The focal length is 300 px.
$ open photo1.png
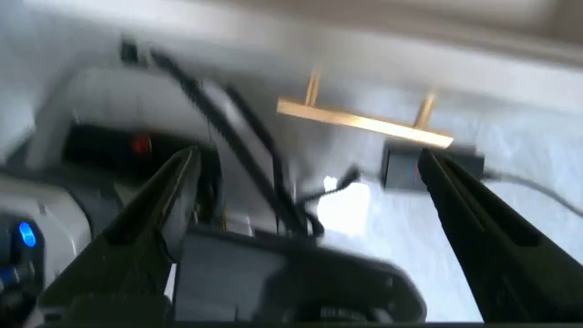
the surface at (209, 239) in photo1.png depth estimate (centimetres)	26.2
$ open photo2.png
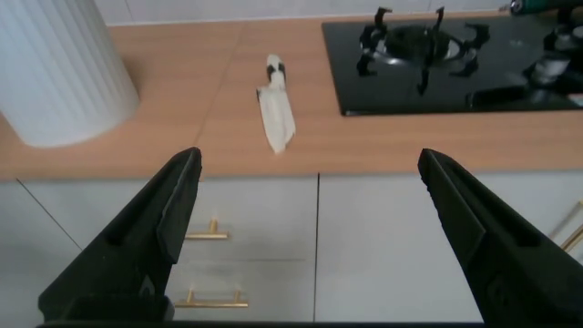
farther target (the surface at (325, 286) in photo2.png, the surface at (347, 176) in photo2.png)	surface at (325, 286) in photo2.png
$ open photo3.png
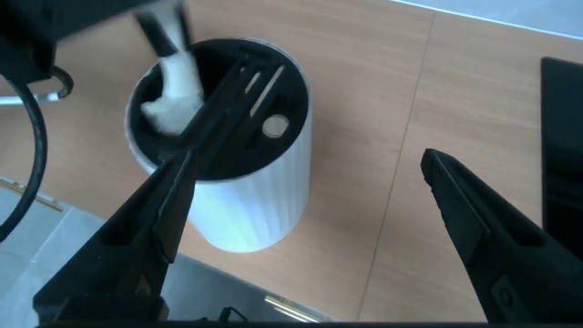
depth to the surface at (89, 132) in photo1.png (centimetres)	53.0
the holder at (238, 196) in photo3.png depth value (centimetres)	24.1
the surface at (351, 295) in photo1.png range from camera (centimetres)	25.6
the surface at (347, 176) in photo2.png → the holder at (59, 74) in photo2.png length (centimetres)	35.2
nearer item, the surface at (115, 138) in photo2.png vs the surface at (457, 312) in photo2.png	surface at (115, 138) in photo2.png
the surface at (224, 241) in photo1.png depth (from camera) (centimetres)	26.1
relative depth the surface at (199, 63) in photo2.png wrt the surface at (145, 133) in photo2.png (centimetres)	17.1
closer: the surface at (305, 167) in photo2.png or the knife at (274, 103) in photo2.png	surface at (305, 167) in photo2.png
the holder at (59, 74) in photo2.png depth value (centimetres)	33.6
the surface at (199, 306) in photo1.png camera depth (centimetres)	27.2
